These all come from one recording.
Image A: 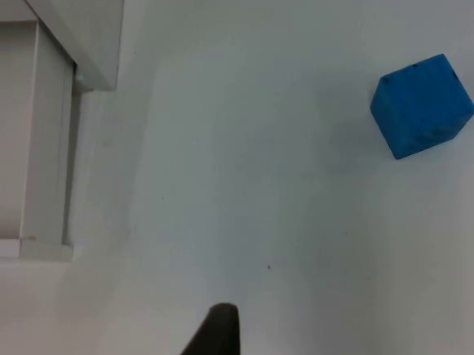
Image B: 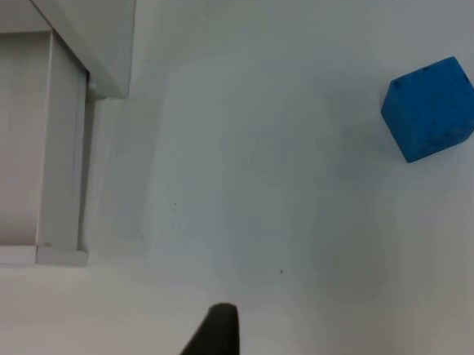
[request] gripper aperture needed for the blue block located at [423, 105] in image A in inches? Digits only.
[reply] 2.7
